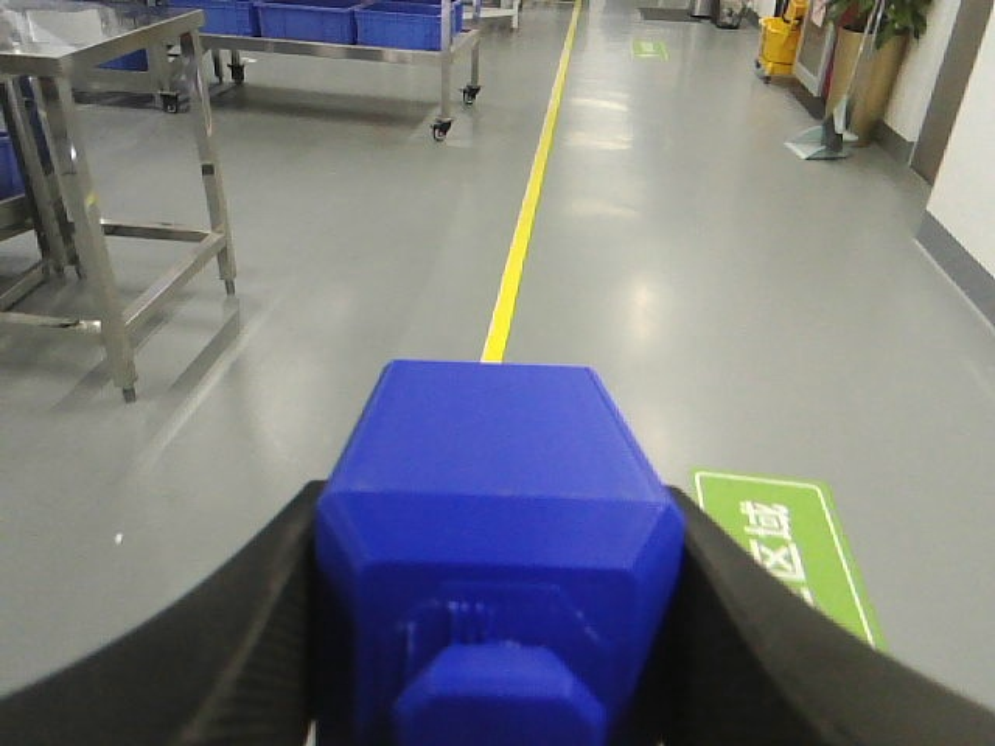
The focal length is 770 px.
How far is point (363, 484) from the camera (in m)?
0.098
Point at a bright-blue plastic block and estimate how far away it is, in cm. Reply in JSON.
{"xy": [495, 512], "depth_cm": 9.5}
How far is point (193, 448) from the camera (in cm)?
167.5
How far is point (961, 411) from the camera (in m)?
1.934
